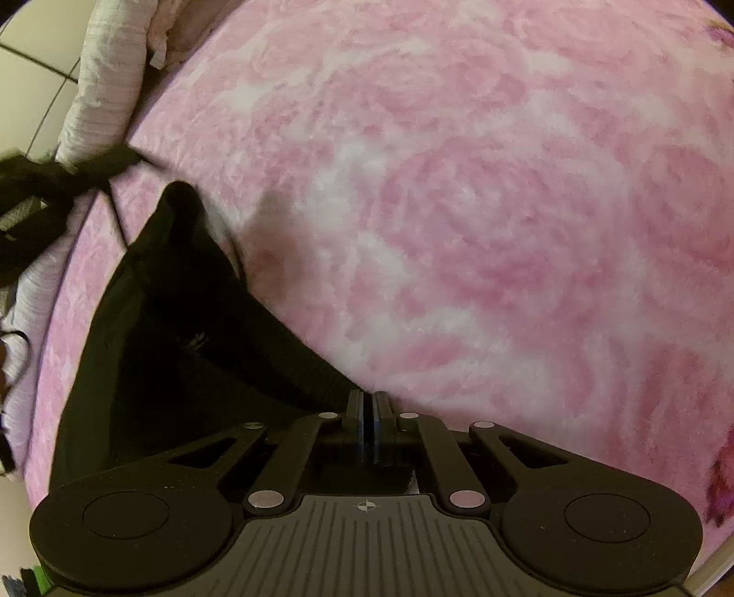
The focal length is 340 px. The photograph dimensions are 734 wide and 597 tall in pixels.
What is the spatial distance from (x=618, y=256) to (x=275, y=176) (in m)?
0.218

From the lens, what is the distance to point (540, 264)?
0.433 feet

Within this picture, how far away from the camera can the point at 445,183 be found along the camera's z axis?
0.524 ft

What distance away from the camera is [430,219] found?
0.160 meters

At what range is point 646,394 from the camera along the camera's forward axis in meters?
0.101

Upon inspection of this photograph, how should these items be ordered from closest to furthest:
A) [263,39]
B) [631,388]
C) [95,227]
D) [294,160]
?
[631,388]
[294,160]
[263,39]
[95,227]

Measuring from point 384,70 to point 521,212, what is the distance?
153mm

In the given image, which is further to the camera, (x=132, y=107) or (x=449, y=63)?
(x=132, y=107)

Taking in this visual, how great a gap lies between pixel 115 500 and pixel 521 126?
8.29 inches

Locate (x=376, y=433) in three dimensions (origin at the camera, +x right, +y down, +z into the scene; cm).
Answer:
(0.1, 3.5, 9.8)

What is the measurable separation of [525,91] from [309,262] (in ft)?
0.529

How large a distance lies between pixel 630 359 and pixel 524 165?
0.102m

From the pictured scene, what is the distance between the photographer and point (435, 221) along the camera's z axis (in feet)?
0.520

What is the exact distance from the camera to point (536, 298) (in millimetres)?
131

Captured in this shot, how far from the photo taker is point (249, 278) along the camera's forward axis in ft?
0.685

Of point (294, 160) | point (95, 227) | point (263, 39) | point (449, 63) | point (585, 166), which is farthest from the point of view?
point (95, 227)

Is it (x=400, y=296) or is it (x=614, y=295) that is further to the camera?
(x=400, y=296)

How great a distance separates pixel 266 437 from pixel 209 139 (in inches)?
13.08

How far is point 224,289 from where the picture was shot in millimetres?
208

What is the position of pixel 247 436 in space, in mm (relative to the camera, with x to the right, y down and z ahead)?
(-33, 32, 82)

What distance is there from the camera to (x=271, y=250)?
0.206 m

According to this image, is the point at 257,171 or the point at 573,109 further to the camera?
the point at 257,171

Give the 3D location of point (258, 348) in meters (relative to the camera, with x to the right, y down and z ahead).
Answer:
(-0.059, 0.017, 0.170)
